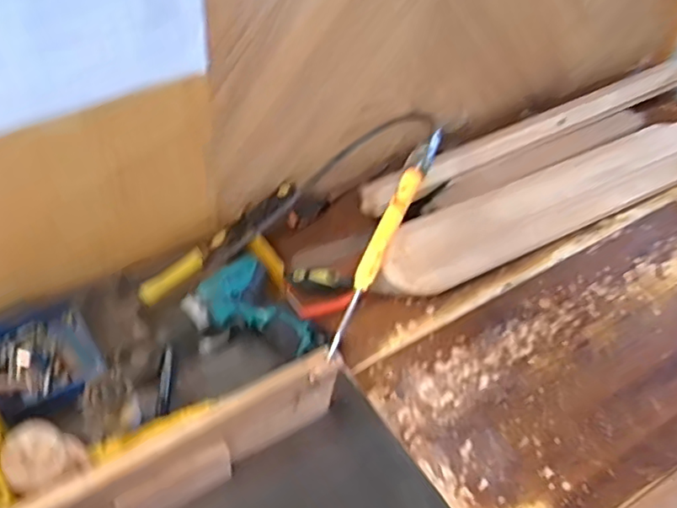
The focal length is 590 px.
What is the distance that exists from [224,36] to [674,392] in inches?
31.72

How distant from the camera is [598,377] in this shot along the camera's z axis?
0.897 meters

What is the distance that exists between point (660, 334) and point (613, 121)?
51.2 centimetres

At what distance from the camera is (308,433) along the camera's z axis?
71.3cm

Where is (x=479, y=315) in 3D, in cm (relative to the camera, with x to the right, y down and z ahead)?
(20.9, 9.6, 92.9)

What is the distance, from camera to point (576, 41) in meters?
1.290

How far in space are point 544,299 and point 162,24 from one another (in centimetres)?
68.5

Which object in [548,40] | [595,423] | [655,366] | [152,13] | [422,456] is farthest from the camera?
[548,40]

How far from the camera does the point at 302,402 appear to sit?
707mm

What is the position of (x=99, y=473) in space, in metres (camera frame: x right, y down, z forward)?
(-0.240, 0.220, 0.552)

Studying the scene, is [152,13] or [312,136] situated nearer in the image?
[152,13]

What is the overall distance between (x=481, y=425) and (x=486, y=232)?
343 millimetres

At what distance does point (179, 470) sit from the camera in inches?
23.96

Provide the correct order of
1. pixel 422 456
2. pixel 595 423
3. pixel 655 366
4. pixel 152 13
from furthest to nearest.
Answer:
pixel 655 366 > pixel 595 423 > pixel 422 456 > pixel 152 13

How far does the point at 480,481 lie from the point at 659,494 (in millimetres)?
230

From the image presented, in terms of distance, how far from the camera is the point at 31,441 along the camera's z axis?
55.2 centimetres

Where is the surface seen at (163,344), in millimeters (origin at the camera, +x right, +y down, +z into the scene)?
(-237, 122, 770)

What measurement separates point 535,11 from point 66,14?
0.813 meters

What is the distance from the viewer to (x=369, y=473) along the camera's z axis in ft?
2.332

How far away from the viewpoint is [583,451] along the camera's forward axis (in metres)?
0.804

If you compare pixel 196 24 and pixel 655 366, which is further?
pixel 655 366

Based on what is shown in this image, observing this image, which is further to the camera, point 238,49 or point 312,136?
point 312,136

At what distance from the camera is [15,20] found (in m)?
0.551
